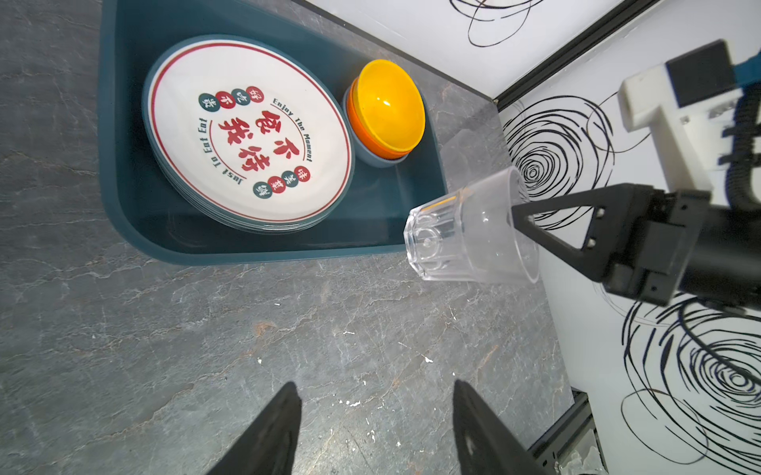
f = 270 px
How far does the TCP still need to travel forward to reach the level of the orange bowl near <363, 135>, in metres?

0.292 m.

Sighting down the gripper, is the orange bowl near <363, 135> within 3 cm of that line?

No.

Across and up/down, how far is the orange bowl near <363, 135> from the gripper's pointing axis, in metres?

Left by 0.014 m; up by 0.049 m.

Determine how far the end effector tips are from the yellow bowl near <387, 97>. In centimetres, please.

37.1 cm.

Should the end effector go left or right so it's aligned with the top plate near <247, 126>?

Left.

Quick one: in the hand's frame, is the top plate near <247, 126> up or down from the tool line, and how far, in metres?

Up by 0.064 m.

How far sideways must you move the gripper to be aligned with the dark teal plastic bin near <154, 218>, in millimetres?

Left by 195 mm.

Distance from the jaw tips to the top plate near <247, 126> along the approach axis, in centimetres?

24.4 cm.

